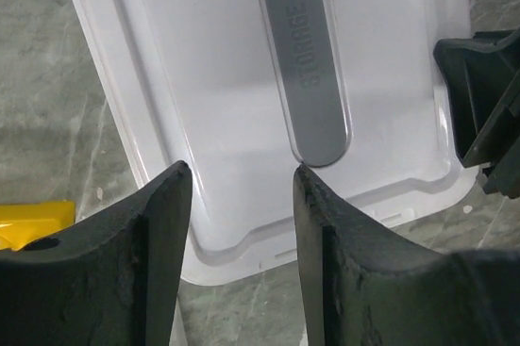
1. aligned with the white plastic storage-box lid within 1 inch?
yes
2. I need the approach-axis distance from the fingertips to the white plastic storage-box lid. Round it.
5 inches
